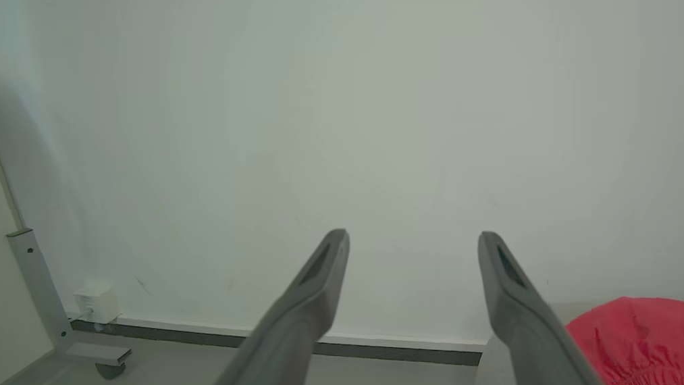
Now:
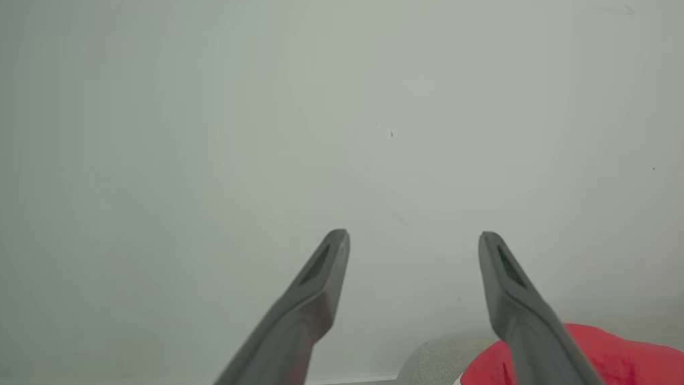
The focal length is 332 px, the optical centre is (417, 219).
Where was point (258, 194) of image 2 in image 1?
[373, 175]
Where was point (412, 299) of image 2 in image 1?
hidden
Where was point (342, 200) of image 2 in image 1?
[444, 179]
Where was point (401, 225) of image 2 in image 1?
[498, 202]
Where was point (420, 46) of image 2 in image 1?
[520, 28]
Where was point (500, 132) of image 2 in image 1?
[604, 108]
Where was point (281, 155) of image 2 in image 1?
[392, 140]
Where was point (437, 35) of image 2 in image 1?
[539, 14]
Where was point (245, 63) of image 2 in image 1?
[362, 60]
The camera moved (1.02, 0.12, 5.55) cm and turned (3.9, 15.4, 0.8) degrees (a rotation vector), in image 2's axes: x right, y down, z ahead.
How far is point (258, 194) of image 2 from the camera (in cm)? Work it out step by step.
In image 1: (373, 175)
Lens distortion: small
With the camera's turn undone = (373, 175) rotated by (-3.9, -15.4, -0.8) degrees = (277, 197)
Disparity in x = 277 - 258 = 19 px
Pixels from centre = 277 - 417 = -140 px
Depth = (focal length × move right - pixels from centre × move ahead) / disparity = (332 × 1.02 - (-140) × 5.55) / 19 = (338.64 - (-777)) / 19 = 1115.64 / 19 = 58.7 cm
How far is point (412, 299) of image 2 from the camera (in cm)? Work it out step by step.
In image 1: hidden, so can't triangulate
Depth by eye ≈ 68.5 cm
